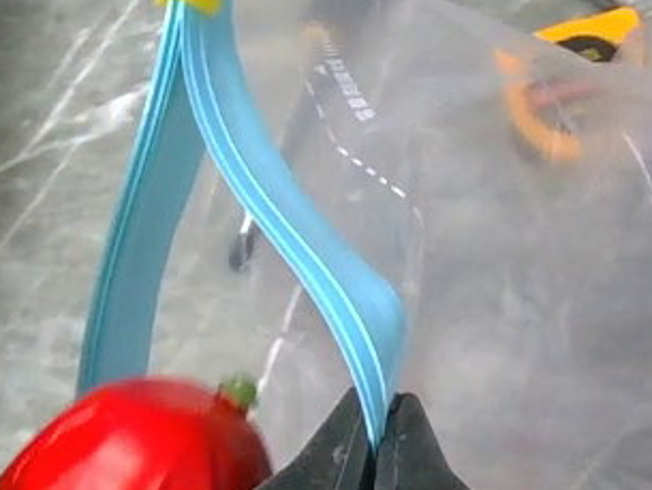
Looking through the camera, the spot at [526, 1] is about 377 millimetres away.
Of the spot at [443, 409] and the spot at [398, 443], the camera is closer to the spot at [398, 443].
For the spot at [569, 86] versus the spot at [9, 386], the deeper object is the spot at [9, 386].
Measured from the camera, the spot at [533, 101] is 357 millimetres away.
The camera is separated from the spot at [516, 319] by 343 millimetres.
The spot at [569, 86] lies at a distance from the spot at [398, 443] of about 268 millimetres.
